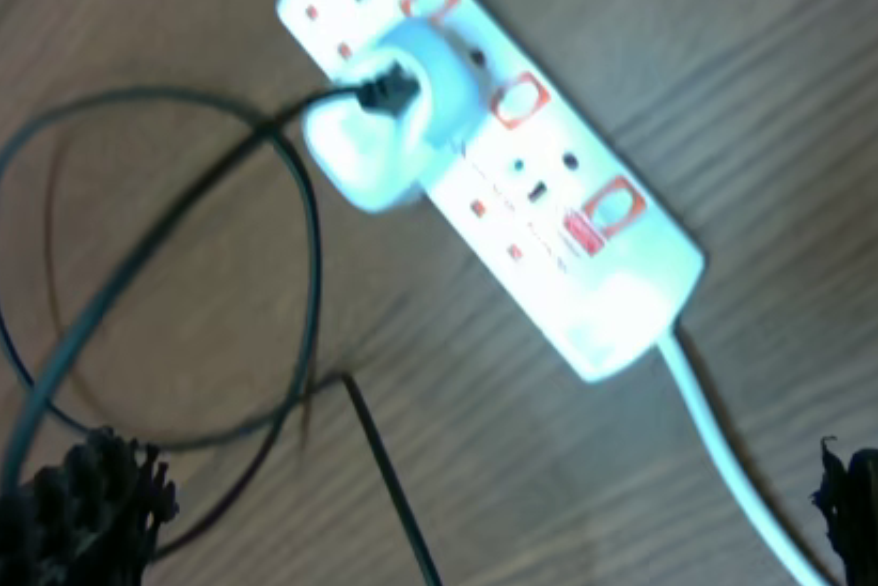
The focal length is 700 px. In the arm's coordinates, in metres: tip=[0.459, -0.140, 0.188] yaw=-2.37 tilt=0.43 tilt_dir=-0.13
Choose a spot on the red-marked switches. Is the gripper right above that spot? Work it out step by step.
Red-marked switches: pixel (603, 214)
Spot straight below the gripper: (634, 281)
Error right in the picture: about -0.012 m
Error up in the picture: about 0.025 m
Picture right, in the arm's axes = (cos(yaw), sin(yaw)) = (cos(-2.37), sin(-2.37)) = (-0.717, -0.697)
Picture up, in the arm's axes = (-sin(yaw), cos(yaw)) = (0.697, -0.717)
Move = error right * picture right + error up * picture up = -0.012 * (-0.717, -0.697) + 0.025 * (0.697, -0.717) = (0.026, -0.010) m
Goal = tip + move = (0.459, -0.140) + (0.026, -0.010) = (0.485, -0.150) m
Length of the move = sqrt(0.026^2 + (-0.010)^2) = 0.028 m
Lined up (within 0.02 m)? 0.028 >= 0.02, so no
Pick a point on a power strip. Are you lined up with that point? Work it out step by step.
Power strip: pixel (535, 187)
Spot straight below the gripper: (634, 281)
Error right in the picture: about -0.038 m
Error up in the picture: about 0.034 m
Picture right, in the arm's axes = (cos(yaw), sin(yaw)) = (cos(-2.37), sin(-2.37)) = (-0.717, -0.697)
Picture up, in the arm's axes = (-sin(yaw), cos(yaw)) = (0.697, -0.717)
Move = error right * picture right + error up * picture up = -0.038 * (-0.717, -0.697) + 0.034 * (0.697, -0.717) = (0.051, 0.002) m
Goal = tip + move = (0.459, -0.140) + (0.051, 0.002) = (0.510, -0.138) m
Length of the move = sqrt(0.051^2 + 0.002^2) = 0.051 m
Lined up (within 0.02 m)? 0.051 >= 0.02, so no
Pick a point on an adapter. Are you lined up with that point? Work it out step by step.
Adapter: pixel (389, 116)
Spot straight below the gripper: (634, 281)
Error right in the picture: about -0.083 m
Error up in the picture: about 0.060 m
Picture right, in the arm's axes = (cos(yaw), sin(yaw)) = (cos(-2.37), sin(-2.37)) = (-0.717, -0.697)
Picture up, in the arm's axes = (-sin(yaw), cos(yaw)) = (0.697, -0.717)
Move = error right * picture right + error up * picture up = -0.083 * (-0.717, -0.697) + 0.060 * (0.697, -0.717) = (0.101, 0.015) m
Goal = tip + move = (0.459, -0.140) + (0.101, 0.015) = (0.560, -0.125) m
Length of the move = sqrt(0.101^2 + 0.015^2) = 0.102 m
Lined up (within 0.02 m)? 0.102 >= 0.02, so no
